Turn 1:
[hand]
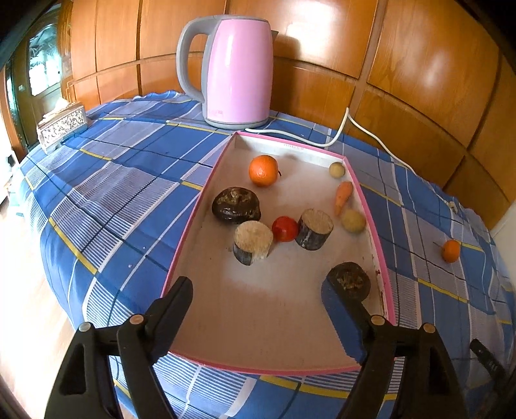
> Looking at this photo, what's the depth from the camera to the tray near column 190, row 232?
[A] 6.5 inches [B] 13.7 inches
[A] 6.5 inches
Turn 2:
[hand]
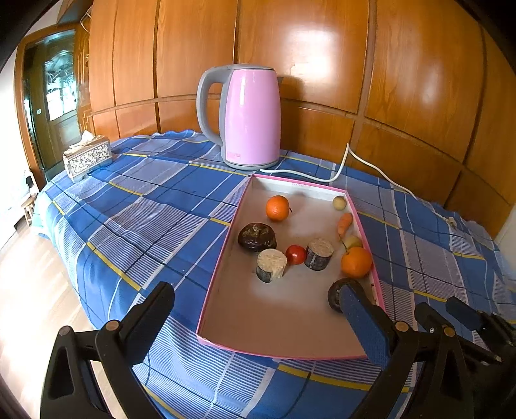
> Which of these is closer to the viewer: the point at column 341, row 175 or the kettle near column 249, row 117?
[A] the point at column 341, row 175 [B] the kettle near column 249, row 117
[B] the kettle near column 249, row 117
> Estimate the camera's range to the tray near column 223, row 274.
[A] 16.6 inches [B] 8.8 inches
[B] 8.8 inches
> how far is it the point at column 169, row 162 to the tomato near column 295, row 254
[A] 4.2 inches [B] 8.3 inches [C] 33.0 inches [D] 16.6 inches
[D] 16.6 inches
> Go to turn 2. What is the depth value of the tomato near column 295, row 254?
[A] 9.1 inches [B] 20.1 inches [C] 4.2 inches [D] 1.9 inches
[A] 9.1 inches
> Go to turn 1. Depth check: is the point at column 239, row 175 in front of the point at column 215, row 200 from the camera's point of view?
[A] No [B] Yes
[A] No
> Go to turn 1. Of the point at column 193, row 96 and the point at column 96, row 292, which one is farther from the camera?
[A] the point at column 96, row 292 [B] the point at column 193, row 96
[B] the point at column 193, row 96
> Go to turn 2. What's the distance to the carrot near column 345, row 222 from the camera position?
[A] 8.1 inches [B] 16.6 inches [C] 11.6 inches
[C] 11.6 inches
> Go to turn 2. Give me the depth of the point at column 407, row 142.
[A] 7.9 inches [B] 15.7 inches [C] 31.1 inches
[B] 15.7 inches
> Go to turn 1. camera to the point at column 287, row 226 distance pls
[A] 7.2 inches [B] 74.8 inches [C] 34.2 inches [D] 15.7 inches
[A] 7.2 inches
